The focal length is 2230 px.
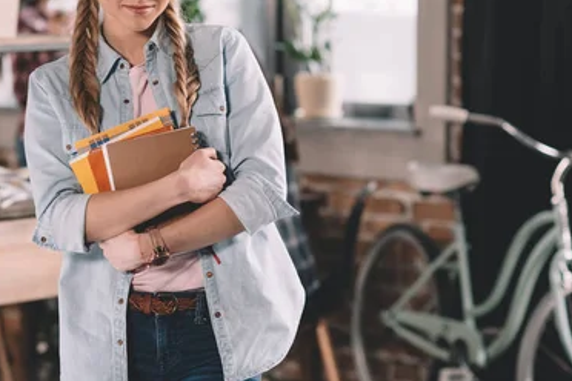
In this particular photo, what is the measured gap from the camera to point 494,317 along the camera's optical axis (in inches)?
270

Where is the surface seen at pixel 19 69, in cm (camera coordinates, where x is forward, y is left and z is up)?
(739, 89, 40)

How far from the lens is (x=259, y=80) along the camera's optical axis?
3174 mm

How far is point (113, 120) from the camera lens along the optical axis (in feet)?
10.3

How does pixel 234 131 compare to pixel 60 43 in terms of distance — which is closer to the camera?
pixel 234 131

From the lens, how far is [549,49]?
21.0ft

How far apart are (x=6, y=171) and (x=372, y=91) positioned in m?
2.44

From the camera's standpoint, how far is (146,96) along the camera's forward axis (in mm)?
3162

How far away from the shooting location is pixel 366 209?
7615mm

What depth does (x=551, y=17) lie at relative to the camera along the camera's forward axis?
6383mm

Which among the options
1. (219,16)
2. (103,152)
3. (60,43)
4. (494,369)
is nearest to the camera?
(103,152)

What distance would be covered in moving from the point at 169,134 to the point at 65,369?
411 millimetres

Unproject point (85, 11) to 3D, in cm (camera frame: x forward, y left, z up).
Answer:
(318, 29, 26)

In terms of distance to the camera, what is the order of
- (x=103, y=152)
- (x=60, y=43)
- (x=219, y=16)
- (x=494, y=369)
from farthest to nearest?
(x=219, y=16) → (x=494, y=369) → (x=60, y=43) → (x=103, y=152)

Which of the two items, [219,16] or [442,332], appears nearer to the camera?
[442,332]

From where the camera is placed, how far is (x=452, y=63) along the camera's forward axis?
7.15 meters

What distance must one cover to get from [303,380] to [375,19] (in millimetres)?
1291

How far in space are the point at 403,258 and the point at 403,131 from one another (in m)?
0.44

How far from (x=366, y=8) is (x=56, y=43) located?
8.24ft

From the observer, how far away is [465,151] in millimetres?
6877

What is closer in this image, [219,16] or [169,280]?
[169,280]

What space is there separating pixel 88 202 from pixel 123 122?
13 cm

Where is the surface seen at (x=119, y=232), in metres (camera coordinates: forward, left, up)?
(3.05, 0.23, -0.06)
